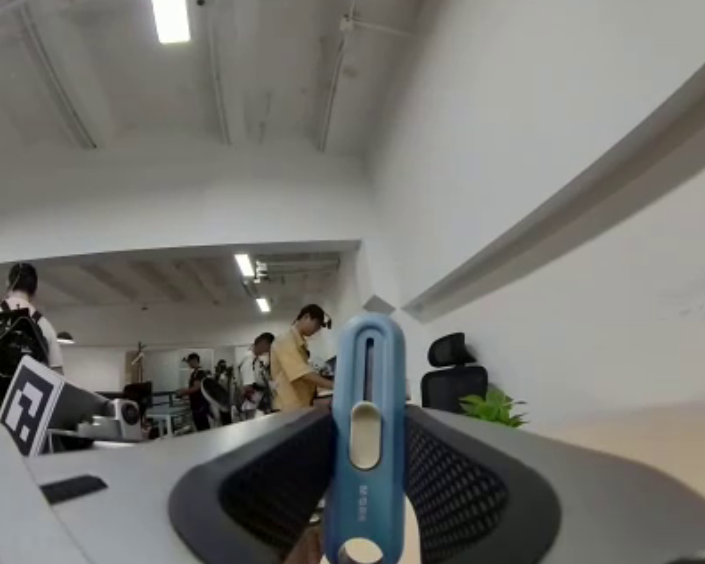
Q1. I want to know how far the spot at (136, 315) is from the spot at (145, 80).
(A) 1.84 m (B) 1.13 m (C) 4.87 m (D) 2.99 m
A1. (C) 4.87 m

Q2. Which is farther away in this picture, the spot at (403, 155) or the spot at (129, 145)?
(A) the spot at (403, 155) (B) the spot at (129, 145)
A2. (B) the spot at (129, 145)

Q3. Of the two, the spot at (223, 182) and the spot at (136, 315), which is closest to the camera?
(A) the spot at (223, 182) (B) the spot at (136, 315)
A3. (A) the spot at (223, 182)

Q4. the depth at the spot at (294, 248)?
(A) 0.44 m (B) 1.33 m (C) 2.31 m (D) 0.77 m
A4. (C) 2.31 m

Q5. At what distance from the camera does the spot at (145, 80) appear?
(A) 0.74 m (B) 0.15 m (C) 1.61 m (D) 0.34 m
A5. (C) 1.61 m

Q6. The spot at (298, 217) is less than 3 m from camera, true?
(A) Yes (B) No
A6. (A) Yes

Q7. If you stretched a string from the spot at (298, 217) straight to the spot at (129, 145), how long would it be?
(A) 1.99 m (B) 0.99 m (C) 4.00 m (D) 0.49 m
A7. (A) 1.99 m

